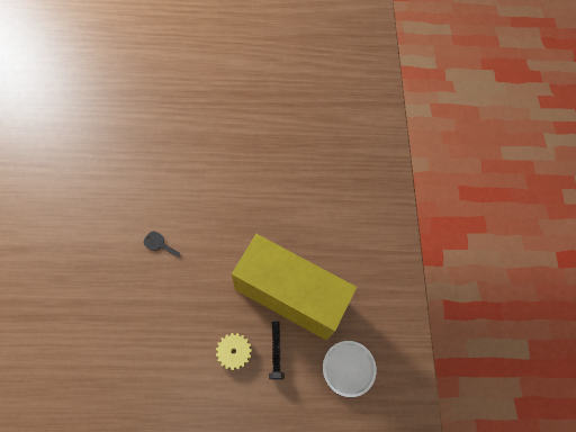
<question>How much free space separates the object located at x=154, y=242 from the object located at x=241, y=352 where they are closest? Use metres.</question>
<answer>0.114</answer>
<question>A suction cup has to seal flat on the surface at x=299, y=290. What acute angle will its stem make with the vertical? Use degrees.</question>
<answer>0</answer>
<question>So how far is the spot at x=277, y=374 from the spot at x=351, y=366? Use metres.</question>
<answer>0.087</answer>
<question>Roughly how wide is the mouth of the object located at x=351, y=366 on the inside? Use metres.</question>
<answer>0.056</answer>
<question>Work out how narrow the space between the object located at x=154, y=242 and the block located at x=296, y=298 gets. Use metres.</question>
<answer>0.080</answer>
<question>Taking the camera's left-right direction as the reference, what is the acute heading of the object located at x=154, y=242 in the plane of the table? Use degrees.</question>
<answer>29</answer>
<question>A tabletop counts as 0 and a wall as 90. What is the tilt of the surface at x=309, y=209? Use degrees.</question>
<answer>0</answer>
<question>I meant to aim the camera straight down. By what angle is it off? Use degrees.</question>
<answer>23</answer>
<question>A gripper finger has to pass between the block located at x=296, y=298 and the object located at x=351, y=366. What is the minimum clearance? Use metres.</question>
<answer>0.010</answer>
